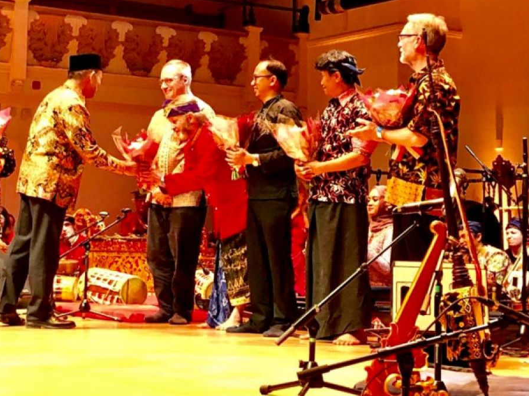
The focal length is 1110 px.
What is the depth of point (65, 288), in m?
8.266
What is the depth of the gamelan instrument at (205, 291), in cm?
821.9
